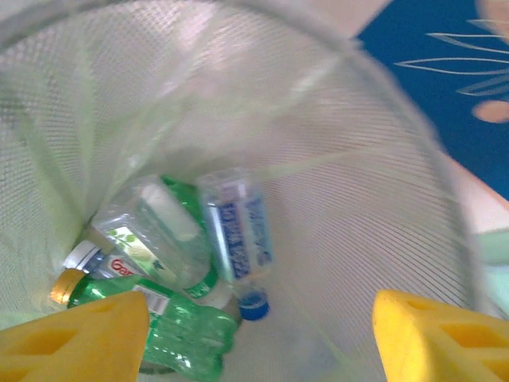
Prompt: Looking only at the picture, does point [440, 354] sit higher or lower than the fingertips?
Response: Point [440, 354] is lower in the picture.

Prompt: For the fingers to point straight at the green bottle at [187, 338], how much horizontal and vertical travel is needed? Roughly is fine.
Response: I'd say 60 mm left and 156 mm down.

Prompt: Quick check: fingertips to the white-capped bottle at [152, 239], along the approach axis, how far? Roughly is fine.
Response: 158 mm ahead.

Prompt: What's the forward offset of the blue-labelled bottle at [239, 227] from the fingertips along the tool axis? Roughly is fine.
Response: That'd be 177 mm.

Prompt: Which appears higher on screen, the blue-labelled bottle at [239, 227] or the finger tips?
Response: In the camera image, the blue-labelled bottle at [239, 227] appears higher than the finger tips.

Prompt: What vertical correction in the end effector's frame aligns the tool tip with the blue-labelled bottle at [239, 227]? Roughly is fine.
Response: Go 84 mm down.

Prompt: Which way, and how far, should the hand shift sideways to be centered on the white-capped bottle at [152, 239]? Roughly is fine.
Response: 93 mm left, roughly.

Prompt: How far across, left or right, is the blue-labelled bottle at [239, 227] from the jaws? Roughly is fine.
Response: Best guess: 17 mm left.

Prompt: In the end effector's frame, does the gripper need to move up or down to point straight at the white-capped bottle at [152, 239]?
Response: Move the gripper down.

